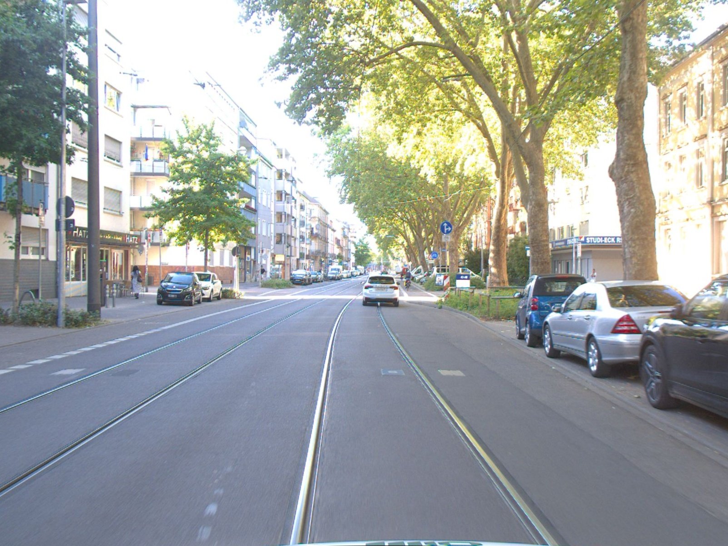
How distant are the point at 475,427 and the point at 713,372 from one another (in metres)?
2.43

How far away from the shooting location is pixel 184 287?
1329 inches

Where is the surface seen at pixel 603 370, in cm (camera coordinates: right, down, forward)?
(367, 142, 1117)

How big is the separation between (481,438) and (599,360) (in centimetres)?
513

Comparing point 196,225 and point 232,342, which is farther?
point 196,225

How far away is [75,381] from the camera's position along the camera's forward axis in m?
10.6

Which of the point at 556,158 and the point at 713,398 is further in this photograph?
the point at 556,158

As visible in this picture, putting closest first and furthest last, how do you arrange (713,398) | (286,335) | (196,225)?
(713,398) < (286,335) < (196,225)

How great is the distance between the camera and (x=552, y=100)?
58.0ft

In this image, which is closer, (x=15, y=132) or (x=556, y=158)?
(x=15, y=132)

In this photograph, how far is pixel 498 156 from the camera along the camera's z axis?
4530 centimetres

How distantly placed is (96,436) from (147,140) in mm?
57717

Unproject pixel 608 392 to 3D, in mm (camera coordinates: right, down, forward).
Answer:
(3333, 1561, 9953)

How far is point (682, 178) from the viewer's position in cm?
4107

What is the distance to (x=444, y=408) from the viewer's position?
843 cm

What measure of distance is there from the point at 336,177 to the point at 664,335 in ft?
218

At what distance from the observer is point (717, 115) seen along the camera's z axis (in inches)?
1423

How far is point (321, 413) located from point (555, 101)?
13118 millimetres

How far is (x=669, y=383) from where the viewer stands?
27.8 feet

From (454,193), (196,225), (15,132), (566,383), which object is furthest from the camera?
(454,193)

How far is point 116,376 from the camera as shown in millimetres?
11004

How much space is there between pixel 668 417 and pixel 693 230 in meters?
34.3

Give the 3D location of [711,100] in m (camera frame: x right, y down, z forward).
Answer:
(17.60, -8.33, 36.65)
